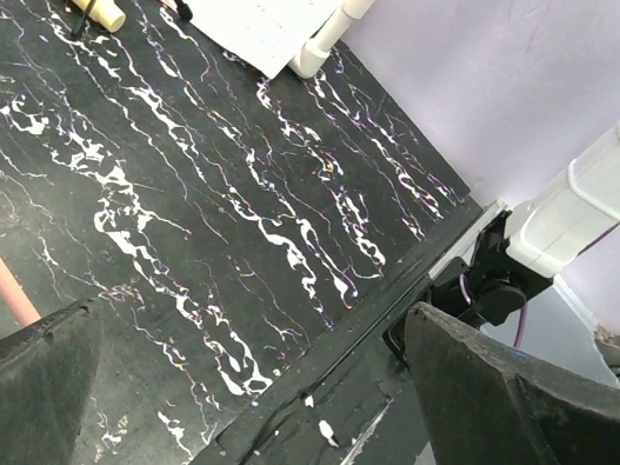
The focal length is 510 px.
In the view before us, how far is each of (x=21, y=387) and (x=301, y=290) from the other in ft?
1.429

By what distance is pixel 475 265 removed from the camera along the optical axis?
20.71 inches

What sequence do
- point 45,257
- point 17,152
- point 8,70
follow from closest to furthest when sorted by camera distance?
point 45,257
point 17,152
point 8,70

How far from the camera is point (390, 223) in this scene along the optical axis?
66.1 centimetres

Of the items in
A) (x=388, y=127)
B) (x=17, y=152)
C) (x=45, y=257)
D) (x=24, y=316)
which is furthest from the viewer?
(x=388, y=127)

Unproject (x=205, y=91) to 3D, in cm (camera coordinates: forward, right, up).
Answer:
(59.4, -12.4, 16.5)

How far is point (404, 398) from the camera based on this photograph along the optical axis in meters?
0.528

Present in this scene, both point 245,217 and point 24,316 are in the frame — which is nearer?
point 24,316

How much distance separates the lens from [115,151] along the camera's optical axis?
0.482 meters

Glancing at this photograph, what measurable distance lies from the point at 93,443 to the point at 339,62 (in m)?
0.634

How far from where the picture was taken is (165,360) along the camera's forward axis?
1.336 feet

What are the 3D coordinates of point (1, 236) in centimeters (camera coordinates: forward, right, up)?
(38.1, -24.5, -0.2)

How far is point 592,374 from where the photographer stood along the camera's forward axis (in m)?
0.739

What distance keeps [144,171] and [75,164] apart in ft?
0.212

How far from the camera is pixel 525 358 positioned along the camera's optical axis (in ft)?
0.338

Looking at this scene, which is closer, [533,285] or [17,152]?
[17,152]

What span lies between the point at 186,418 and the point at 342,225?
0.299 meters

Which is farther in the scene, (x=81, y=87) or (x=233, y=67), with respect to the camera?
(x=233, y=67)

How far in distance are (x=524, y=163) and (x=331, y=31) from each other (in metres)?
0.349

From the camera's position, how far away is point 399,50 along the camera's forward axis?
0.809m

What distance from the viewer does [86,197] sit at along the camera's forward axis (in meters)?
0.440

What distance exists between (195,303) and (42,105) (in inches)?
9.34

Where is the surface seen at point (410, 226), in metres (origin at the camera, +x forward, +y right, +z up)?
(0.680, 0.128, 0.007)
